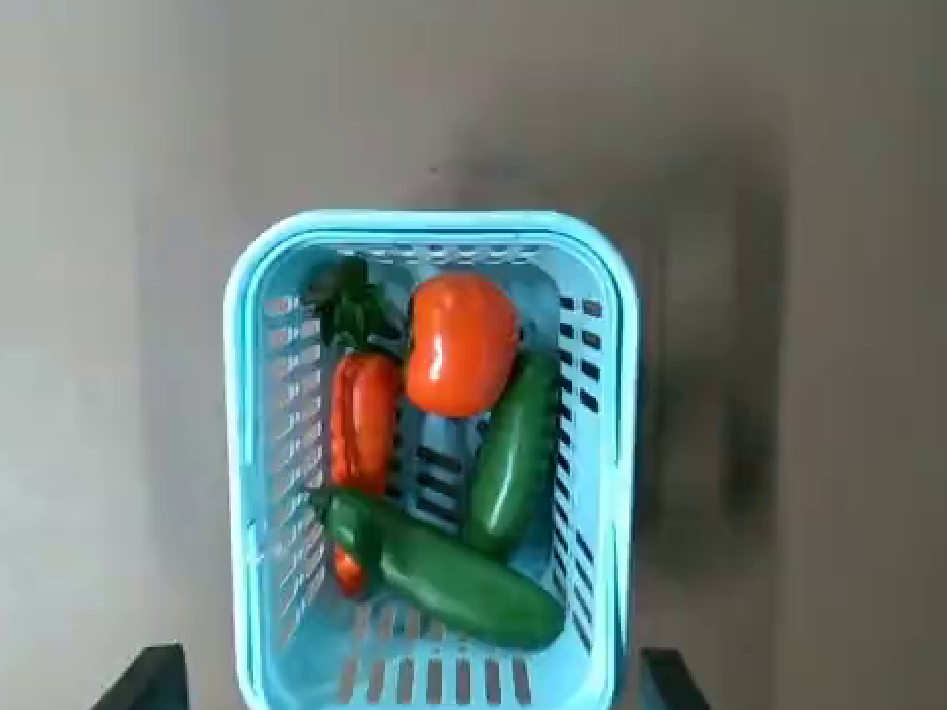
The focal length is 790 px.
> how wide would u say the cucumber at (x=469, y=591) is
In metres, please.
0.046 m
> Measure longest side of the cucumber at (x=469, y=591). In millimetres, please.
166 mm
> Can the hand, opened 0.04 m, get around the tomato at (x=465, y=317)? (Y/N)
N
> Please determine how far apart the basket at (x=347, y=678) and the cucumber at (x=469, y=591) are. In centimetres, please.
8.6 cm
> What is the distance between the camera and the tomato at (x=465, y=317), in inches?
17.9 in
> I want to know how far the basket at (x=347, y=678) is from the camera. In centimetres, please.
45.1 cm
